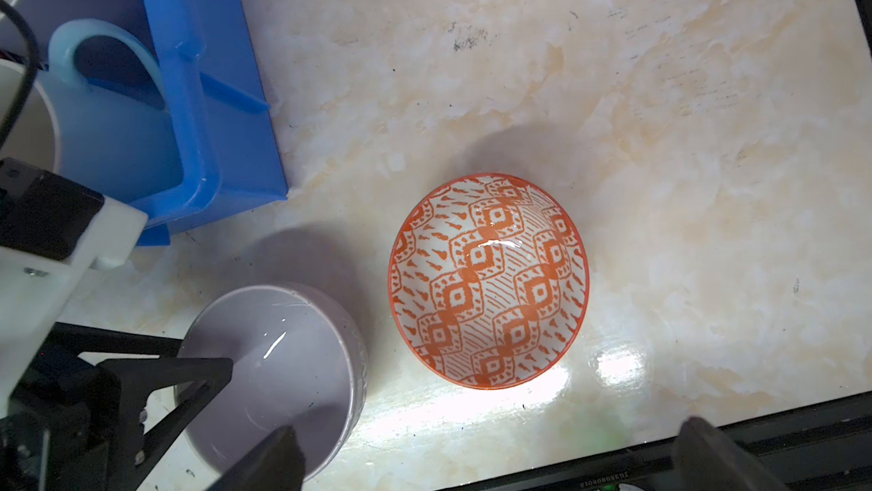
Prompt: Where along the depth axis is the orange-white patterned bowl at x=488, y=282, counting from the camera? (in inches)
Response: About 10.7 inches from the camera.

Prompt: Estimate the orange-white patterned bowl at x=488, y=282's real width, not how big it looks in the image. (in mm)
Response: I'd say 118 millimeters.

